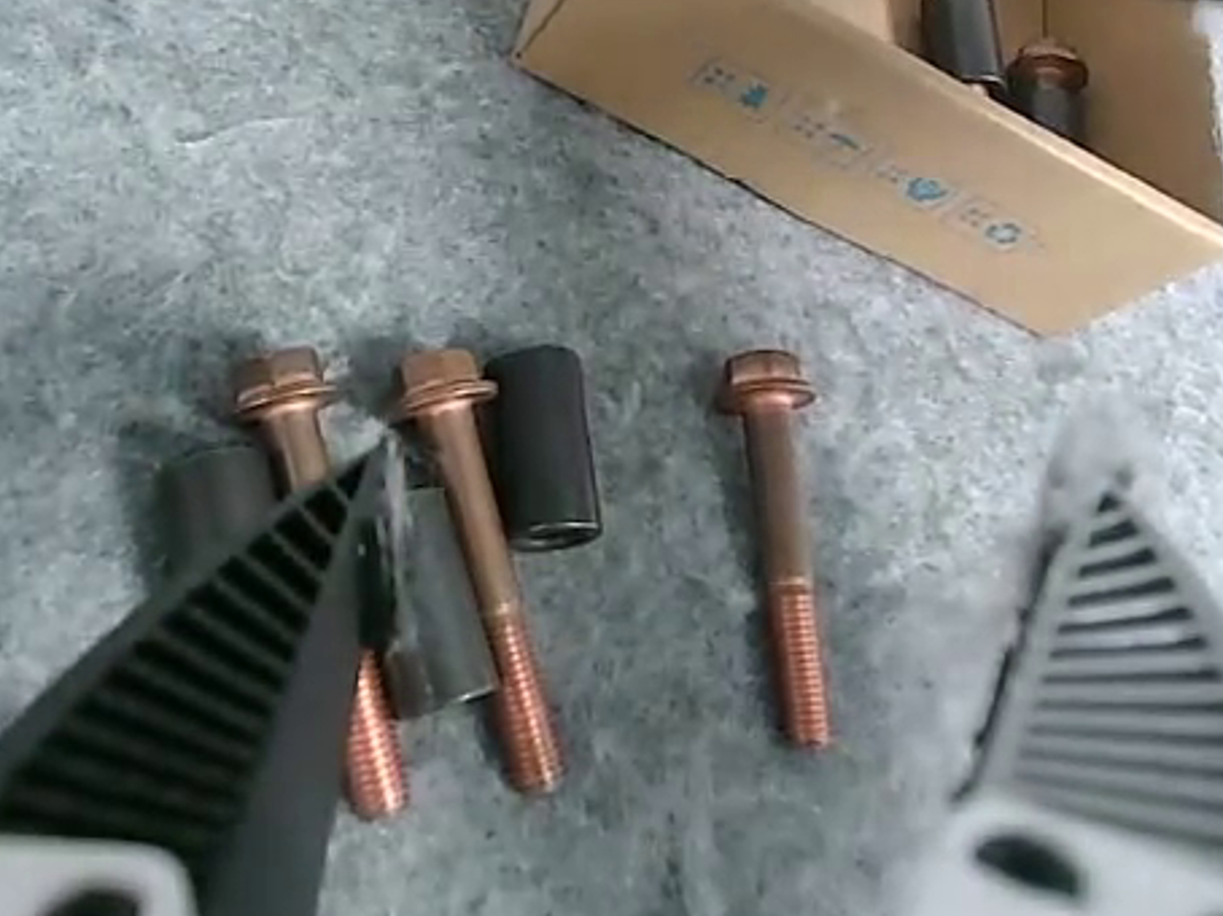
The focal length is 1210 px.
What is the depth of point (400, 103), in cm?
24.4
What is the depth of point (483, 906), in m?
0.185
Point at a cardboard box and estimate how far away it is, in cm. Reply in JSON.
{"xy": [871, 160], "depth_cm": 25.4}
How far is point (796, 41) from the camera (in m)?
0.233
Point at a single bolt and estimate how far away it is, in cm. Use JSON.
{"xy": [779, 553], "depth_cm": 22.6}
